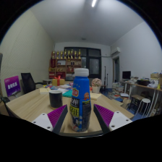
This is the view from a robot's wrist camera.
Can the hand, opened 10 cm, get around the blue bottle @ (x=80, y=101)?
Yes
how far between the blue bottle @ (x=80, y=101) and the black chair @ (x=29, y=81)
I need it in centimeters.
About 185.9 cm
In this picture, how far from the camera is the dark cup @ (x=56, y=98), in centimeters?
About 30.6 cm
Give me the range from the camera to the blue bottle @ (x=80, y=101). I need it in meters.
About 0.152 m
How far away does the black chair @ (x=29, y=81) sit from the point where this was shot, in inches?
About 51.4 in
